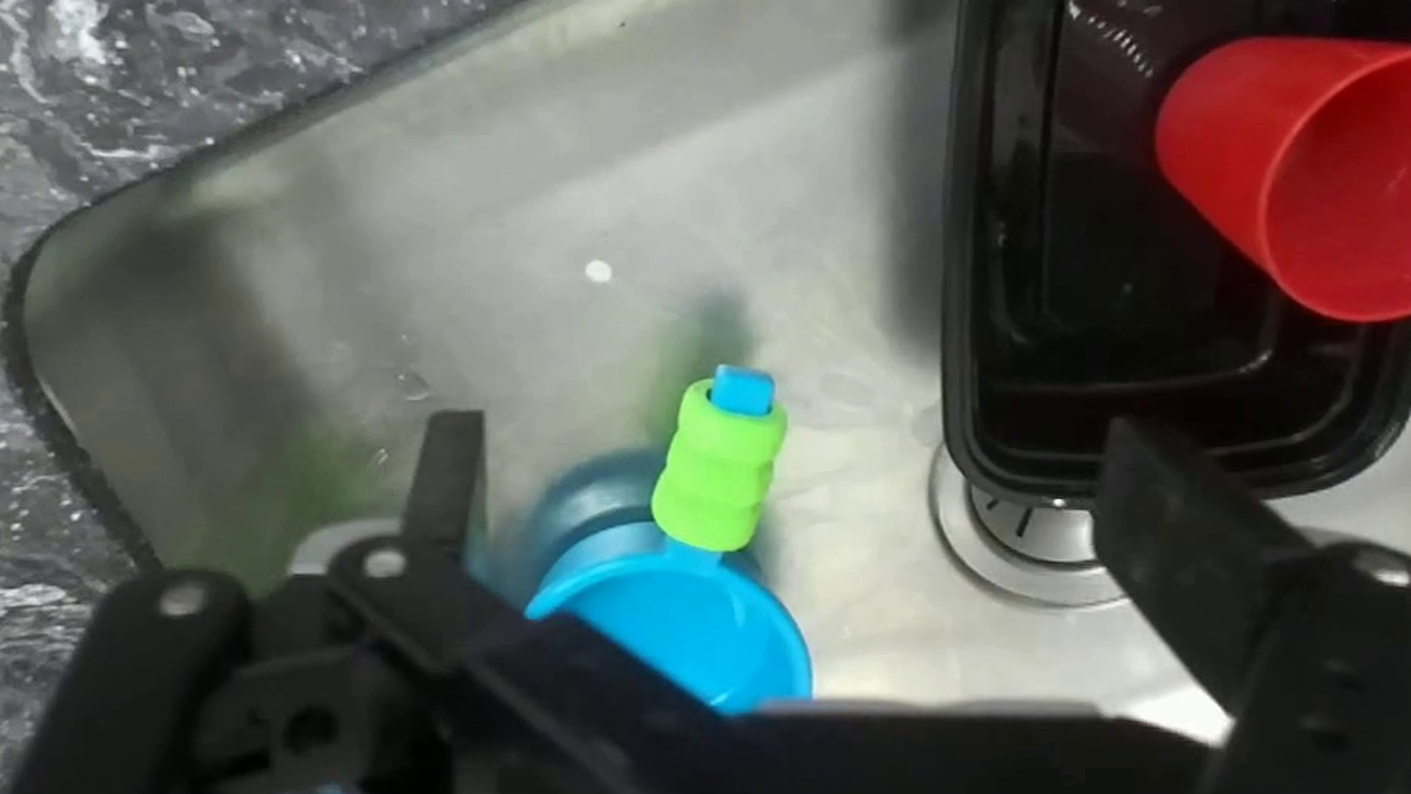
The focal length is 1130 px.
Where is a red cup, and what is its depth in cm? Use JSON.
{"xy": [1348, 173], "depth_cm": 35.5}
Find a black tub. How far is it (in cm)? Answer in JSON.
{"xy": [1132, 271], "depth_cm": 41.0}
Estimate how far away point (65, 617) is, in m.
0.321
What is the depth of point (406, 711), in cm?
10.7
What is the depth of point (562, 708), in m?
0.086
